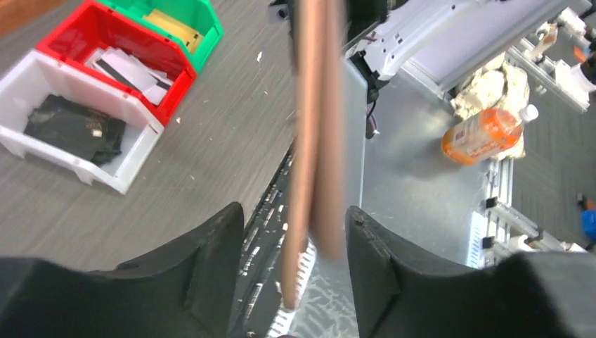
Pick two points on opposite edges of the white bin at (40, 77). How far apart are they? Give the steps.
Real size ≈ 12.4 cm
Opposite edges: (54, 162), (94, 78)
Size in the image = sqrt((94 - 54)^2 + (162 - 78)^2) = 93 px
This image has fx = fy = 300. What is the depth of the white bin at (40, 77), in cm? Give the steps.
Depth = focal length * real size / size in the image = 300 * 12.4 / 93 = 40.0 cm
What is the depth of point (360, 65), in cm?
54.4
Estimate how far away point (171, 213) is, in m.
0.47
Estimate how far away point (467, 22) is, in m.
0.71
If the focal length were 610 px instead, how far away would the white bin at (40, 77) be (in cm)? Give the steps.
Depth = focal length * real size / size in the image = 610 * 12.4 / 93 = 81.3 cm
